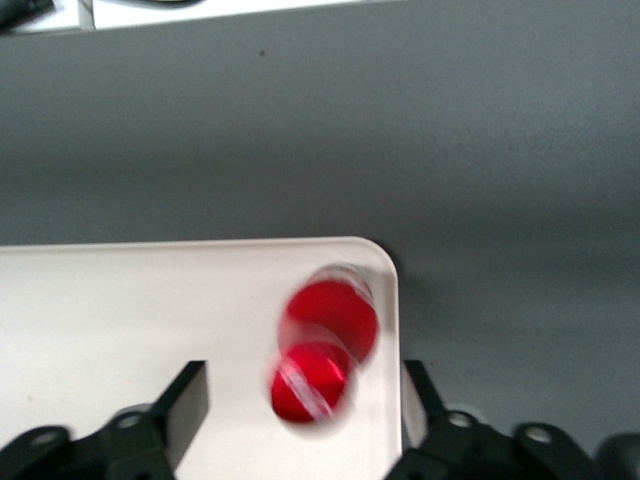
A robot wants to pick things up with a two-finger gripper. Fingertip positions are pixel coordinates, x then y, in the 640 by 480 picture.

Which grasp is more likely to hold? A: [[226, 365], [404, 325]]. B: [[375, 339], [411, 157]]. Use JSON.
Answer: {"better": "A", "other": "finger_hits_object"}

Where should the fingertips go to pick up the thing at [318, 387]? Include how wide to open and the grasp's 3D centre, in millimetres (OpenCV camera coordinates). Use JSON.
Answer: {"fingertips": [[255, 333], [383, 354]], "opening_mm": 53, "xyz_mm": [-2, 42, 156]}

